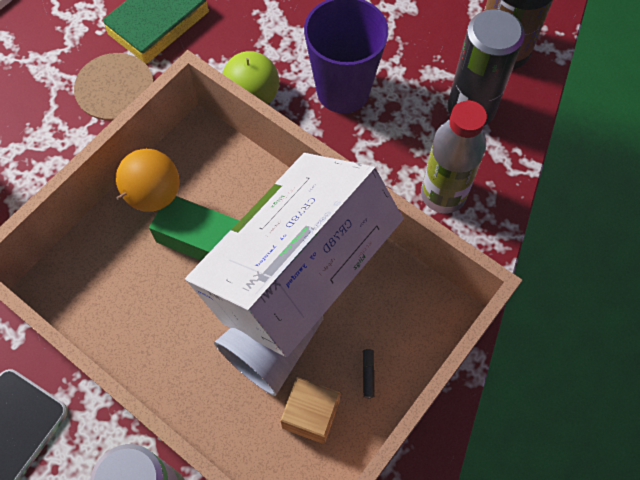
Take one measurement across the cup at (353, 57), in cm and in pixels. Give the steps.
Real size: about 7.0 cm
Endpoints: (309, 57), (381, 57)
Size in the image = 381 - 309 = 72 px
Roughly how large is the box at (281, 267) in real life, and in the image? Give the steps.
Real size: about 18.7 cm
Endpoints: (228, 326), (374, 167)
Size in the image = sqrt((374 - 228)^2 + (326 - 167)^2) = 216 px
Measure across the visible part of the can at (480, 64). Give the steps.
Real size: about 5.1 cm
Endpoints: (459, 58), (510, 73)
Size in the image = sqrt((510 - 459)^2 + (73 - 58)^2) = 53 px
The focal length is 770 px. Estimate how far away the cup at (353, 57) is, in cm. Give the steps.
Depth = focal length * real size / size in the image = 770 * 7.0 / 72 = 74.9 cm
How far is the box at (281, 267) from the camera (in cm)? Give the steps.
Depth = focal length * real size / size in the image = 770 * 18.7 / 216 = 66.7 cm
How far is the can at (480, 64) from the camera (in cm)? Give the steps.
Depth = focal length * real size / size in the image = 770 * 5.1 / 53 = 74.1 cm
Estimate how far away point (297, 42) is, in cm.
87.9
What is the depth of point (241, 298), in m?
0.609
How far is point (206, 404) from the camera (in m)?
0.711
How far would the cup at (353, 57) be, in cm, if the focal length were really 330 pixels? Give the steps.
Depth = focal length * real size / size in the image = 330 * 7.0 / 72 = 32.1 cm
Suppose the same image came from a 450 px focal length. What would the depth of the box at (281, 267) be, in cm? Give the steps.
Depth = focal length * real size / size in the image = 450 * 18.7 / 216 = 39.0 cm
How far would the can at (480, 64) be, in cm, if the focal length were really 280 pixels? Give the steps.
Depth = focal length * real size / size in the image = 280 * 5.1 / 53 = 26.9 cm
